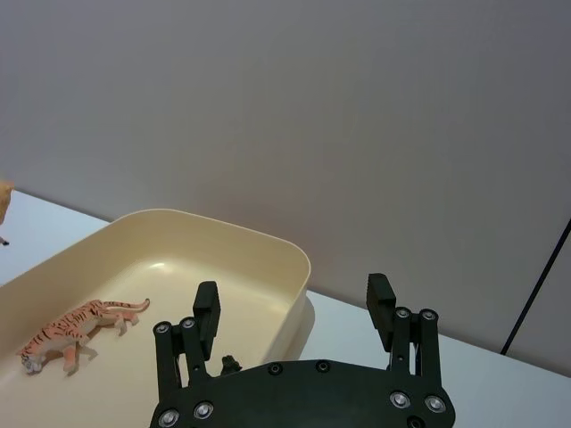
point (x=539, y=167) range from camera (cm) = 27.1
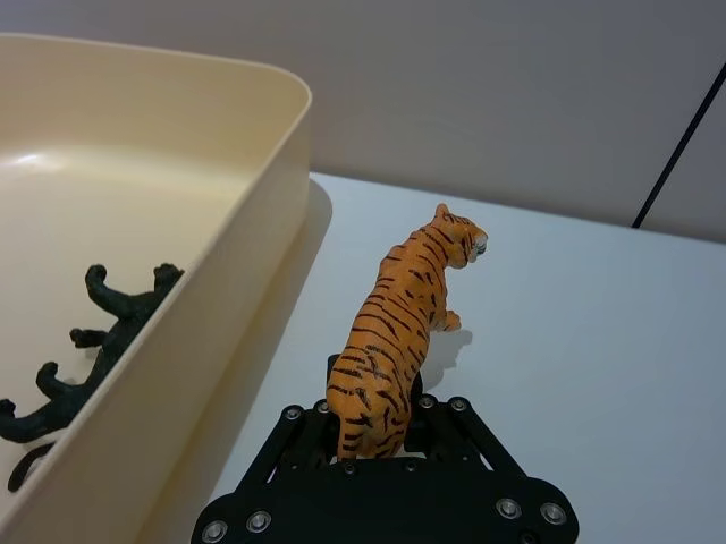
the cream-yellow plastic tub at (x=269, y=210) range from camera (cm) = 19.5
